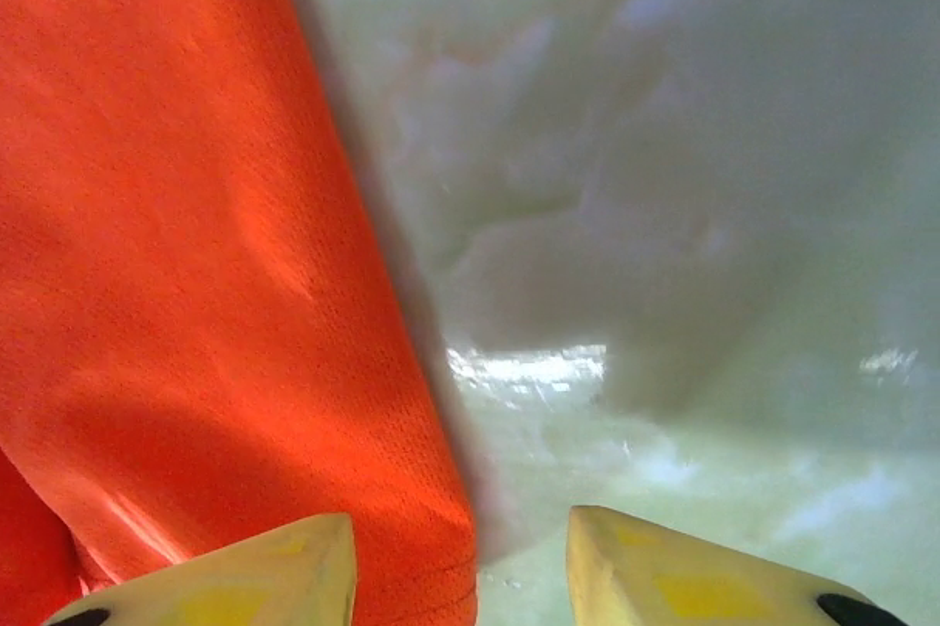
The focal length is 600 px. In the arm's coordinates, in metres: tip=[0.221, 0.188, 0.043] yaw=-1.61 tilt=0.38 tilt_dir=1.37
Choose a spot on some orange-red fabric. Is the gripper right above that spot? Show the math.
Orange-red fabric: at (152, 240)
Spot straight below the gripper: (514, 433)
Gap right in the picture ≈ -0.078 m
Gap up in the picture ≈ 0.036 m
Picture right, in the arm's axes = (cos(yaw), sin(yaw)) = (cos(-1.61), sin(-1.61)) = (-0.039, -0.999)
Picture up, in the arm's axes = (-sin(yaw), cos(yaw)) = (0.999, -0.039)
Move = gap right × picture right + gap up × picture up = -0.078 × (-0.039, -0.999) + 0.036 × (0.999, -0.039) = (0.039, 0.077) m
New position = tip + move = (0.221, 0.188) + (0.039, 0.077) = (0.260, 0.265) m
Length of the move = √(0.039² + 0.077²) = 0.086 m
Lined up (within 0.02 m)? 0.086 ≥ 0.02, so no
